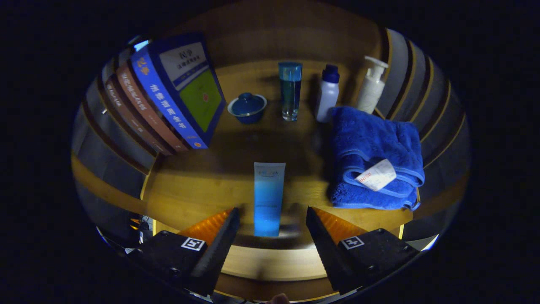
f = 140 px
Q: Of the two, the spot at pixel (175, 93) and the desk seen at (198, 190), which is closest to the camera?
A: spot at pixel (175, 93)
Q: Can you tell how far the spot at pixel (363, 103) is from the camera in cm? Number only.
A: 21.2
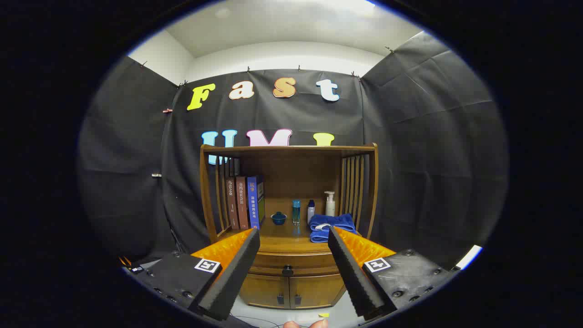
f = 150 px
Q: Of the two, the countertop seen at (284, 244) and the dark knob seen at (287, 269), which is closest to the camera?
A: dark knob
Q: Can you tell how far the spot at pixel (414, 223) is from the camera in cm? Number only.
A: 63.9
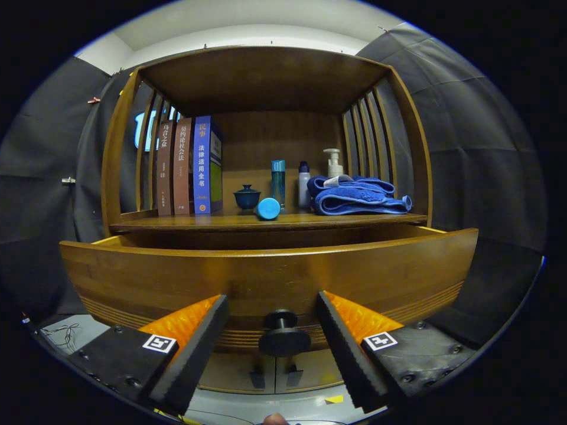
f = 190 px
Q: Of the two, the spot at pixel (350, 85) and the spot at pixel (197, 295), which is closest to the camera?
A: spot at pixel (197, 295)
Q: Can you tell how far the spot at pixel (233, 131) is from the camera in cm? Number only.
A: 56.1
